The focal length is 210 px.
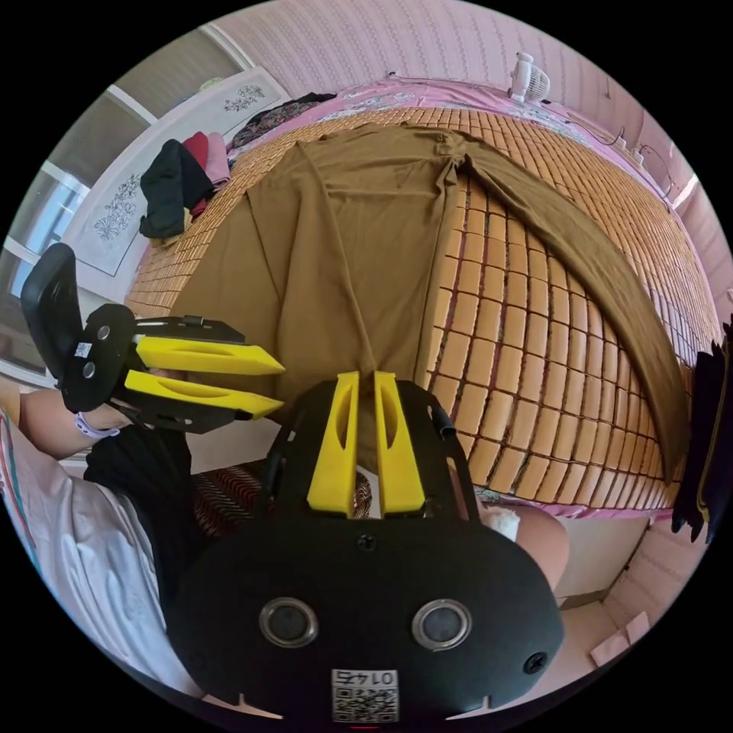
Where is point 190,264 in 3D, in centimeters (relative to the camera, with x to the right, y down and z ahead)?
(-38.2, -23.4, 33.2)

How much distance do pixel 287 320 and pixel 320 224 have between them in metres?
0.14

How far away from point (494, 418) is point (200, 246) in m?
0.60

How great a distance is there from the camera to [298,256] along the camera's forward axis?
227 millimetres

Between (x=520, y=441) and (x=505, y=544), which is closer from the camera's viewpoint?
(x=505, y=544)

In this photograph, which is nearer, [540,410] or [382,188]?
[540,410]

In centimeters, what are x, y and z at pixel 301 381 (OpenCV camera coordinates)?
(-6.2, 0.8, 19.7)

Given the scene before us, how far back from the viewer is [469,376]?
164mm

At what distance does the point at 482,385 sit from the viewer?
16.0 cm

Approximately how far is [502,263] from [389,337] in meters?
0.14

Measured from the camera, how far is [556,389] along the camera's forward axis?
0.14 m

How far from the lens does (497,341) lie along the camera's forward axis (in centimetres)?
16.2

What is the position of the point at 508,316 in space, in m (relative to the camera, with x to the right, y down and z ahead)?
(0.126, -0.050, 0.162)

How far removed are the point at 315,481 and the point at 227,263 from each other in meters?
0.37

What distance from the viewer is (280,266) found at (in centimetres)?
23.9

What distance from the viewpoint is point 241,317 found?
24.0 cm

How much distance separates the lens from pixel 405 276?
0.19 meters

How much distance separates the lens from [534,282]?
0.16 m

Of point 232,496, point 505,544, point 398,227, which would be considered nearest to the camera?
point 505,544

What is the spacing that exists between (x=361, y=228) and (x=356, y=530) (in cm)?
27.0

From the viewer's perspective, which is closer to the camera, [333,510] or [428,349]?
[333,510]

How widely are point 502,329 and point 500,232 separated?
0.12 m

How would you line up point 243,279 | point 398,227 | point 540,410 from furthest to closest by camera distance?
point 243,279 > point 398,227 > point 540,410
